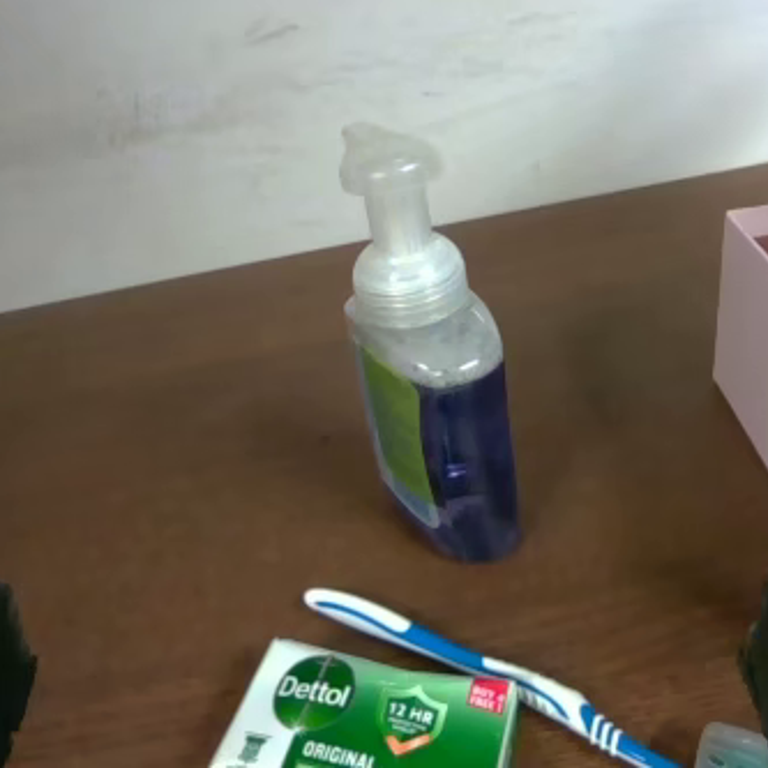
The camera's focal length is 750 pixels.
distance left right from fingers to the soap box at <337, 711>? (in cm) It's 1.7 centimeters left.
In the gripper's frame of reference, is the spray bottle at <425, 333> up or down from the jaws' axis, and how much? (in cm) You'd move 3.5 centimeters down.
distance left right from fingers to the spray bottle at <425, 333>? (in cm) It's 1.1 centimeters right.
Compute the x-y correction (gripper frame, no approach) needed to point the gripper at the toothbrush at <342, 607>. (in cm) Go 2.0 centimeters left and 14.8 centimeters down.
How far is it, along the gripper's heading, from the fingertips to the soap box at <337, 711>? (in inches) Approx. 3.6 inches.
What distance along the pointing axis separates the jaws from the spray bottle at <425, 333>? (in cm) Estimated 16.6 centimeters.
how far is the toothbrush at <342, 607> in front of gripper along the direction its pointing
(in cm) Approximately 15.1 centimeters.
